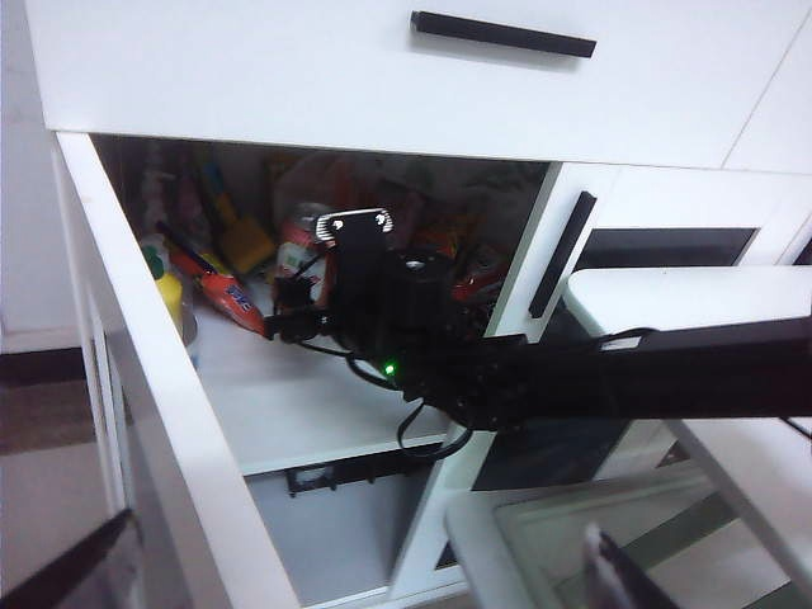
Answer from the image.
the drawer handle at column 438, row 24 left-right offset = Right by 0.020 m.
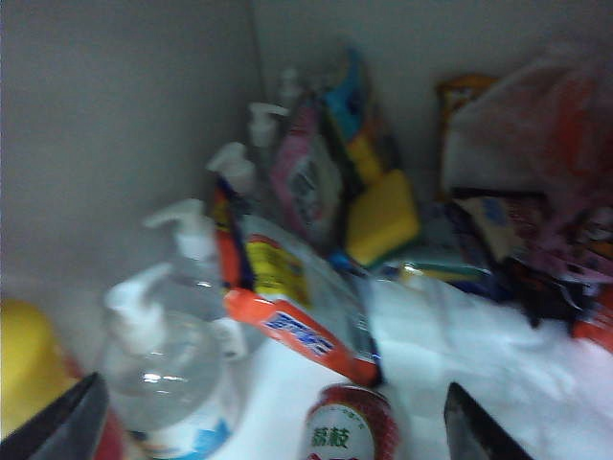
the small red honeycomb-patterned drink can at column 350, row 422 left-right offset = Right by 0.030 m.
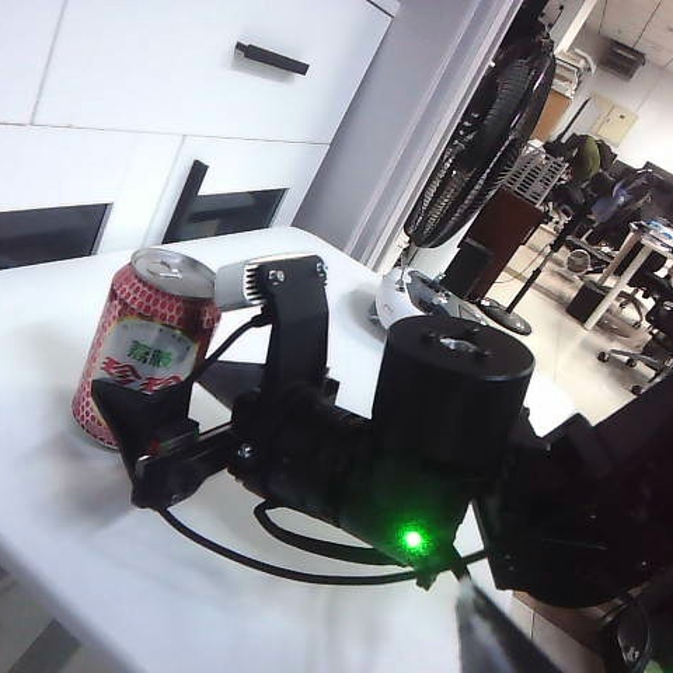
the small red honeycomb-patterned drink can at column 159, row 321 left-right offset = Left by 0.051 m.
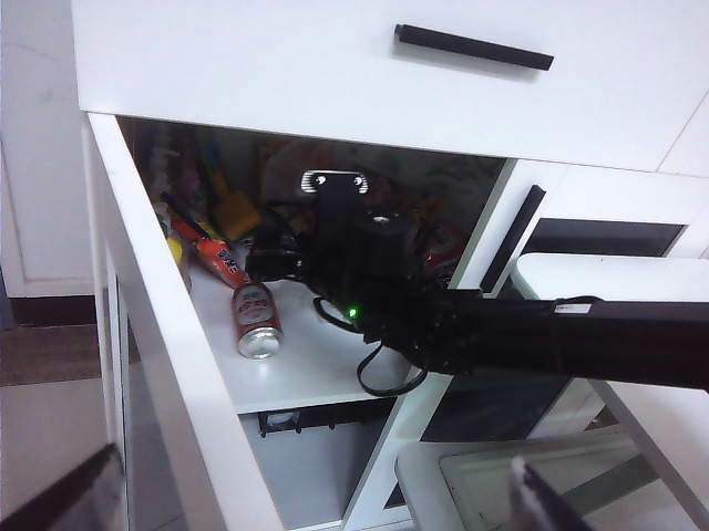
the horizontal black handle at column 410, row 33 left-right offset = Right by 0.041 m.
